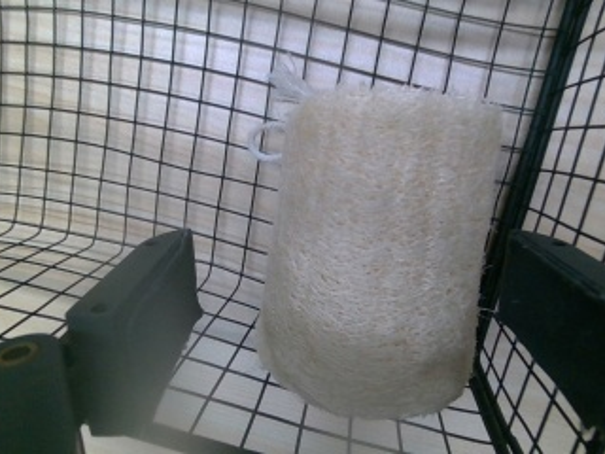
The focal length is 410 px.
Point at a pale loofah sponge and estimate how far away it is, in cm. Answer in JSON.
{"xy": [365, 330], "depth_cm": 9.8}
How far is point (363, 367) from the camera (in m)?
0.099
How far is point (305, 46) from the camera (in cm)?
14.9
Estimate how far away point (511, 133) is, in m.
0.143
